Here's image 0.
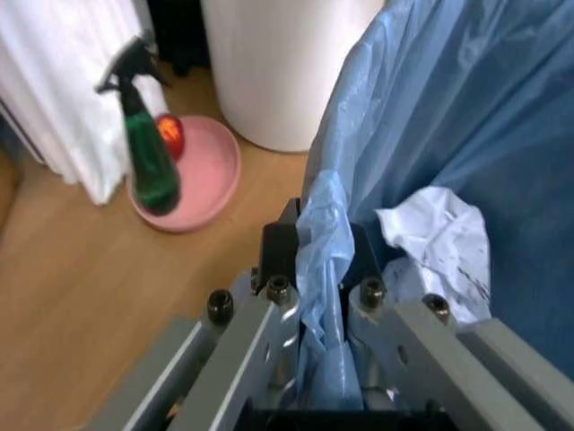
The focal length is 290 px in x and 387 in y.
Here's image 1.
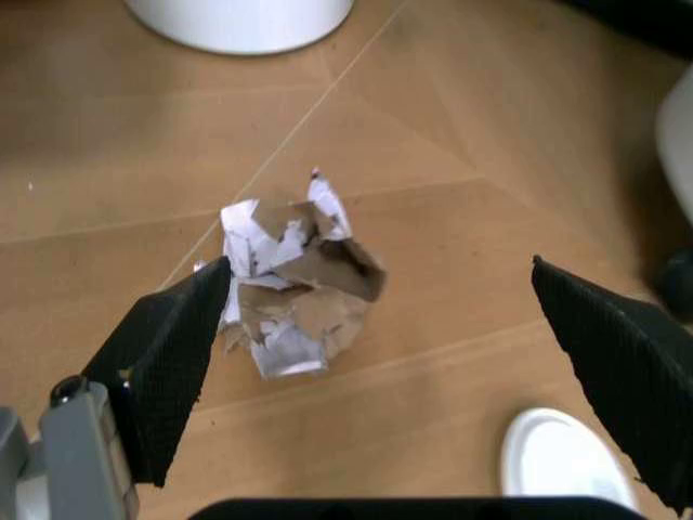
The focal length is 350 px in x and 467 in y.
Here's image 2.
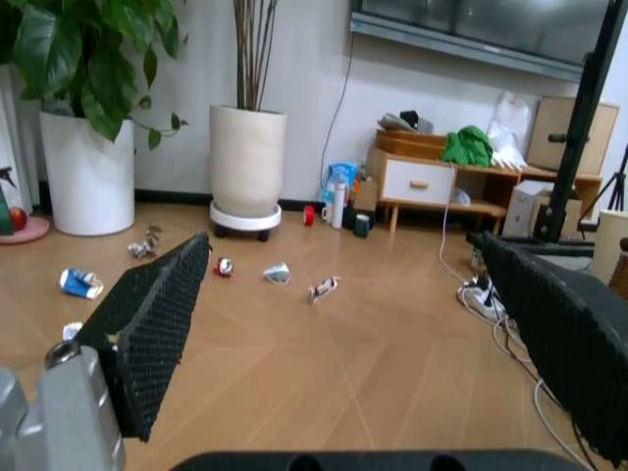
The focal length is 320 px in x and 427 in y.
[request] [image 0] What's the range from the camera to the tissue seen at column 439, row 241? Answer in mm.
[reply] Maybe 214 millimeters.
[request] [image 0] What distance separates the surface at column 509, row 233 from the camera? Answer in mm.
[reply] Looks like 211 millimeters.
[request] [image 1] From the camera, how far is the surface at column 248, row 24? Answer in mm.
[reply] Depth: 408 millimeters.
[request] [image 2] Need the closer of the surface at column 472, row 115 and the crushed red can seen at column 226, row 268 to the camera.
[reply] The crushed red can seen at column 226, row 268 is in front.
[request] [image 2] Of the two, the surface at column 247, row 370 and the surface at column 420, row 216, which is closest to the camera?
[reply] Going with the surface at column 247, row 370.
